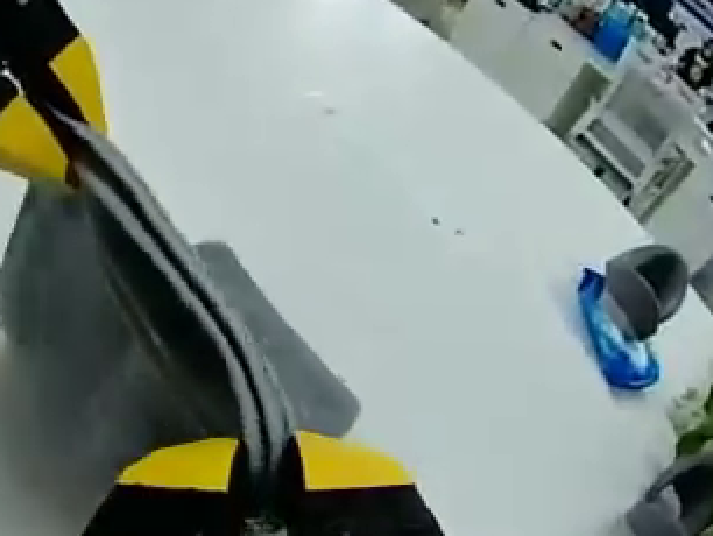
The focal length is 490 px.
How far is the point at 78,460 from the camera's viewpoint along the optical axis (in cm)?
24.0

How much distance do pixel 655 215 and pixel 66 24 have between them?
2.781 m

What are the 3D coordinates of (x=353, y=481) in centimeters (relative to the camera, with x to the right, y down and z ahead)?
(0.1, 4.2, 9.2)

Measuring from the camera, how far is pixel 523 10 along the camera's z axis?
2414mm

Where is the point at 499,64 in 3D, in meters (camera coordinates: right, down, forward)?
(0.867, -1.126, 2.583)

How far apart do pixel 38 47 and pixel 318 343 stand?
29.4 cm

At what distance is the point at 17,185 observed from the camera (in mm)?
328

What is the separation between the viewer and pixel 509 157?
2.583 feet

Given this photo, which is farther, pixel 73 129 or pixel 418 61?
pixel 418 61

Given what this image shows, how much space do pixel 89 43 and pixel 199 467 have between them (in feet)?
1.910

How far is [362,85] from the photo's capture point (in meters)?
0.711

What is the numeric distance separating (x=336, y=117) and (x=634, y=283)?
16.75 inches

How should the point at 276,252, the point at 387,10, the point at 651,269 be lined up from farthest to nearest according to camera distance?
the point at 387,10 → the point at 651,269 → the point at 276,252

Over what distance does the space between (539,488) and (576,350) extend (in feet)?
0.660

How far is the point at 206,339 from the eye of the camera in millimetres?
128

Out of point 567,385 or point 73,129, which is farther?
point 567,385

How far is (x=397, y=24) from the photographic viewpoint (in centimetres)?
101.3

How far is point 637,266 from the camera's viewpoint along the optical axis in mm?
613

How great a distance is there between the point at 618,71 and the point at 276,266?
3.024 meters

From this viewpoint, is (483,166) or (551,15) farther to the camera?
(551,15)

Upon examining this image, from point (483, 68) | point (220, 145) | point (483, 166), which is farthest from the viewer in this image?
point (483, 68)

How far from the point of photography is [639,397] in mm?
553

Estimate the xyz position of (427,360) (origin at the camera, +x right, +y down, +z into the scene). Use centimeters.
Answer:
(6.4, 8.0, 42.5)
